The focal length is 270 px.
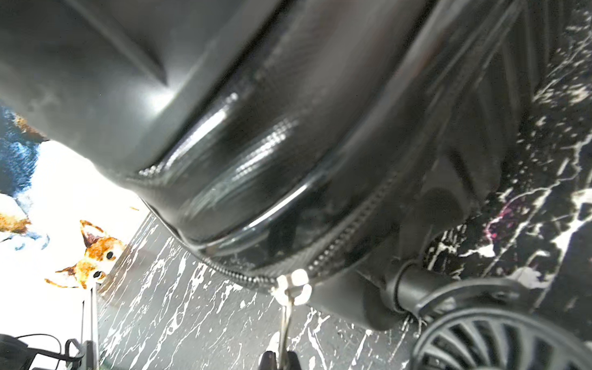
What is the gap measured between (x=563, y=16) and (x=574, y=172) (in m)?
0.094

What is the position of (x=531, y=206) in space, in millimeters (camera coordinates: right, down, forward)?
(113, 10, 136)

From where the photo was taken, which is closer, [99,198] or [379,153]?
[379,153]

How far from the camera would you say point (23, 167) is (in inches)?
20.16

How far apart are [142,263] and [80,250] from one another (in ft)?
0.818

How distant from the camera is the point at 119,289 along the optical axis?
17.91 inches

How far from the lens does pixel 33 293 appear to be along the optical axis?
0.541 m

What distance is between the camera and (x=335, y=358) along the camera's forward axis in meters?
0.152

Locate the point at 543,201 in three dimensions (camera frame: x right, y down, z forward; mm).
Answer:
(116, 8, 134)

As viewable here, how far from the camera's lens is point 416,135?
7.4 cm

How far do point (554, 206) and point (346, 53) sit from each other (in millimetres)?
135

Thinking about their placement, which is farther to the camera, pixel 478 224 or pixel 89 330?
pixel 89 330

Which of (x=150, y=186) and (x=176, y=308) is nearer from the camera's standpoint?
(x=150, y=186)

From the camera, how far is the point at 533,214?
0.133 meters

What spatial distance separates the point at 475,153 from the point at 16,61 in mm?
152

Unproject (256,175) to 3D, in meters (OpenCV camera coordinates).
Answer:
(-0.009, -0.002, 0.060)

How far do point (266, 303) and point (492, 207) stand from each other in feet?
0.533

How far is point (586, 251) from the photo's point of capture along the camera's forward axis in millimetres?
114

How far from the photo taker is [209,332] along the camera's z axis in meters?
0.237

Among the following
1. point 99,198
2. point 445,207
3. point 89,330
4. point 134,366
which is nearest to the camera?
point 445,207

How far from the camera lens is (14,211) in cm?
51.2

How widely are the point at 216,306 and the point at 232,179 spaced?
230 mm

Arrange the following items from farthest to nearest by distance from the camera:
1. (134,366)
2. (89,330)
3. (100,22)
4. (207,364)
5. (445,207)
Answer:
(89,330) → (134,366) → (207,364) → (445,207) → (100,22)
